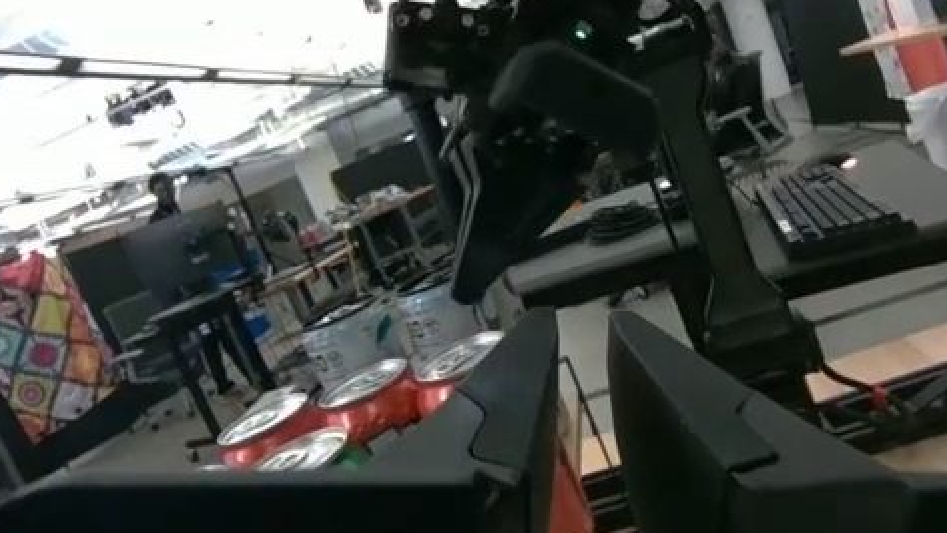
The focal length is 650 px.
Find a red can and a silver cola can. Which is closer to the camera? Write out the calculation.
Red can: at (369, 404), depth ≈ 34.7 cm
Silver cola can: at (347, 338), depth ≈ 40.2 cm
Comparison: 34.7 < 40.2
Answer: red can
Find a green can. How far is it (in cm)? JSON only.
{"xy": [321, 450], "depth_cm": 29.0}
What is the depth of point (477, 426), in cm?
6.5
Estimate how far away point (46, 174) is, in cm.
438.9
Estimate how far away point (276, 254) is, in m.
4.827
